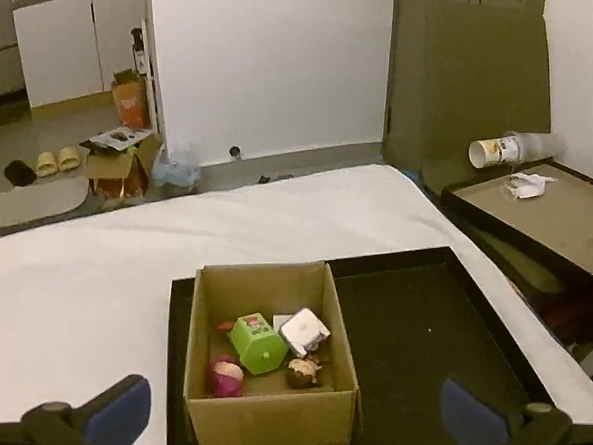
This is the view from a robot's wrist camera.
Input: With sorted(objs, key=lambda o: o.x), would the black tray at x=419, y=321 appear after or before a detection at the image's centre column?
Output: after
Input: If the camera were level and pointing due north, would the black tray at x=419, y=321 be toward the east or west?
Output: east
